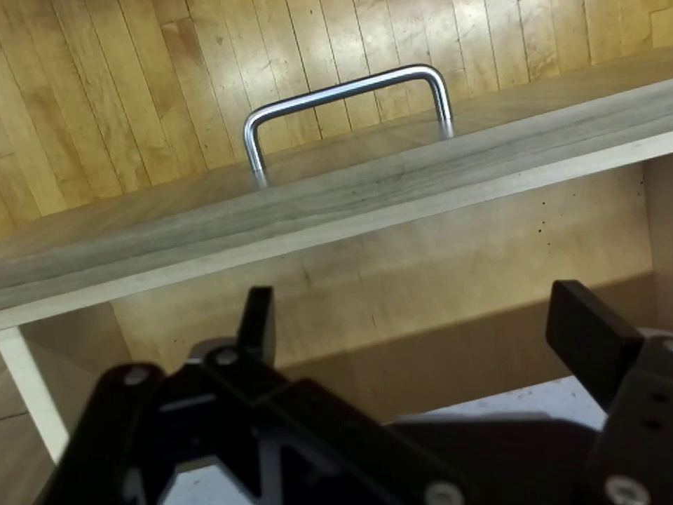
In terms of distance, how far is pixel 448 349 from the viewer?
336 mm

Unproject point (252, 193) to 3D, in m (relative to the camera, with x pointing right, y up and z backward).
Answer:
(-0.033, 0.023, -0.199)

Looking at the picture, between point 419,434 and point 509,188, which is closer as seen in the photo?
point 419,434

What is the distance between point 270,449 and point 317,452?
0.018 metres

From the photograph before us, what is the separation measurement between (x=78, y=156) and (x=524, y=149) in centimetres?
95.1

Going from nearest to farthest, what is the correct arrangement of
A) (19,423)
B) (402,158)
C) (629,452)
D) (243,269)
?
(629,452) < (402,158) < (243,269) < (19,423)

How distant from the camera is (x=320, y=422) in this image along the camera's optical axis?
8.8 centimetres

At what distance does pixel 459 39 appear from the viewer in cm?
94.9

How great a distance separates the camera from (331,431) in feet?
0.283

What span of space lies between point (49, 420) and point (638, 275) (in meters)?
0.346

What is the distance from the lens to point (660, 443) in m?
0.085

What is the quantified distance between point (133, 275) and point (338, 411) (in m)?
0.144

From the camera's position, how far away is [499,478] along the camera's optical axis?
0.085 metres

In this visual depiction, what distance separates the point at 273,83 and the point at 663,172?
0.759 meters

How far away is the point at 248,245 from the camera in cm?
20.6

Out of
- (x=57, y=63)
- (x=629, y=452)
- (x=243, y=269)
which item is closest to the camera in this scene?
(x=629, y=452)

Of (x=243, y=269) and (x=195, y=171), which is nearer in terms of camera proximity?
(x=243, y=269)

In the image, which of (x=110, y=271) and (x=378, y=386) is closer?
(x=110, y=271)

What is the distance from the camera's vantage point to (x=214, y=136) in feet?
3.146

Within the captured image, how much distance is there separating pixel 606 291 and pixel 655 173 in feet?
0.251

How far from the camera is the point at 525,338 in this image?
0.336 m

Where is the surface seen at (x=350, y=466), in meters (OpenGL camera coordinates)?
(0.002, -0.032, -0.078)

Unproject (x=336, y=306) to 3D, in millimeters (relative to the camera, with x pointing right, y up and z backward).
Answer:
(0, -34, -326)
